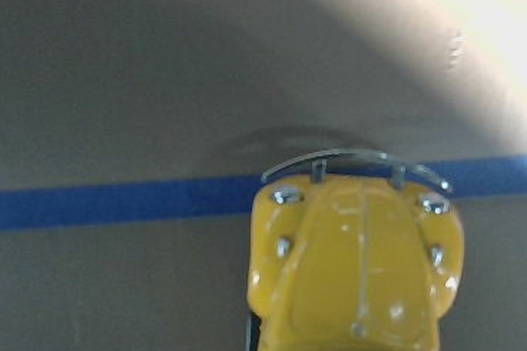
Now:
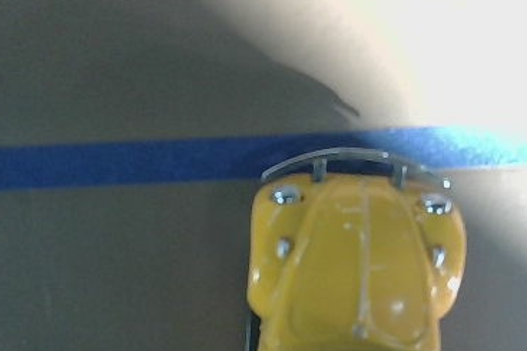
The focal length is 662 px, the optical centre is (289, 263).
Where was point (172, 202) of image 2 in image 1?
[188, 235]
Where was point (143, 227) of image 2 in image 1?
[162, 258]
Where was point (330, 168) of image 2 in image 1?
moved
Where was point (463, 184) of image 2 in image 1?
hidden
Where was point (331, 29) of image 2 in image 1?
[331, 75]
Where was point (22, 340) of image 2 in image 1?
out of view
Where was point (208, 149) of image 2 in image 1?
[220, 187]
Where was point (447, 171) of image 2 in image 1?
hidden
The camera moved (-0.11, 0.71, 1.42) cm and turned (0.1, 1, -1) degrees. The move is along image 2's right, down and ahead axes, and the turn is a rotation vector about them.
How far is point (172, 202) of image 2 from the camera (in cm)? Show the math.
Match in image 1: (188, 235)
Lens distortion: small
Without the rotation = (188, 235) rotated by (-0.1, -1, 1) degrees = (177, 234)
Disparity in y = 234 − 202 = 32 px
Pixels from centre = 234 − 263 = -29 px
Depth = (focal length × move down − pixels from centre × move ahead) ÷ disparity = (662 × 0.71 − (-29) × 1.42) ÷ 32 = (470.02 − (-41.18)) ÷ 32 = 511.2 ÷ 32 = 16.0 cm
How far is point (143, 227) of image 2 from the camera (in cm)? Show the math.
Match in image 1: (162, 258)
Lens distortion: small
Without the rotation = (162, 258) rotated by (-0.1, -1, 1) degrees = (150, 257)
Disparity in y = 257 − 227 = 30 px
Pixels from centre = 257 − 263 = -6 px
Depth = (focal length × move down − pixels from centre × move ahead) ÷ disparity = (662 × 0.71 − (-6) × 1.42) ÷ 30 = (470.02 − (-8.52)) ÷ 30 = 478.54 ÷ 30 = 16.0 cm
